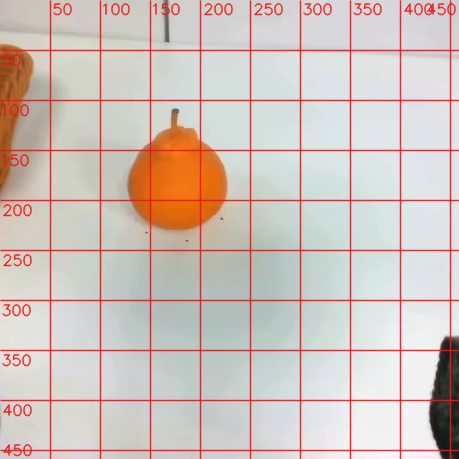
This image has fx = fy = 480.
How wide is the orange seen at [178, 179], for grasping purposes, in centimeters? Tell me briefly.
About 9.4 centimeters.
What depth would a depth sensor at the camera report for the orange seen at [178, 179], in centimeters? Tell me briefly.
About 43.9 centimeters from the camera.
